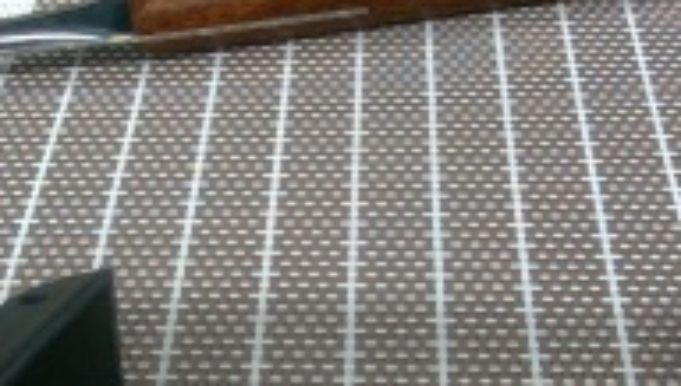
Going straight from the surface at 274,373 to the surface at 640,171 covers 6.7 centimeters.
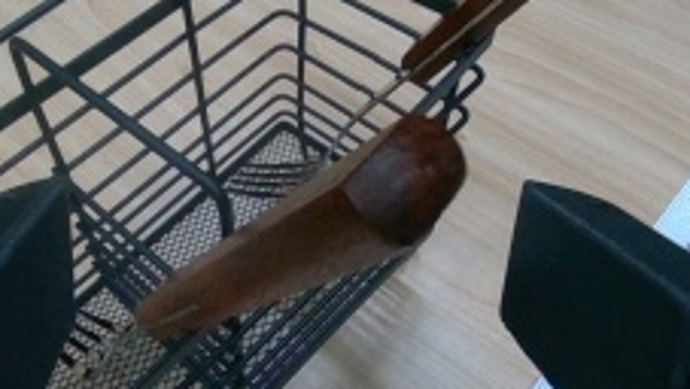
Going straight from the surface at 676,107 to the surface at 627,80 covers 2.6 centimeters.
